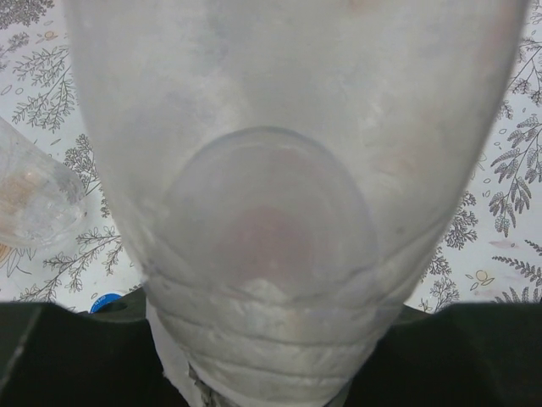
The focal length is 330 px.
what's the real distance point (517,70) to point (482,204)
(in inches) Just the number. -> 5.2
How much distance separates the camera from point (517,70)? (in inches) Just the number. -> 10.9
Between point (462,247) and point (23,49), what's closest to the camera? -> point (462,247)
Give me the depth of point (482,204). (in inches) Just the number. -> 9.4
I want the depth gap: how far behind point (496,318) is point (69,174)? (in inches) Just the number. -> 8.5
Point (495,136) — depth? (in inches) Just the number. -> 10.1
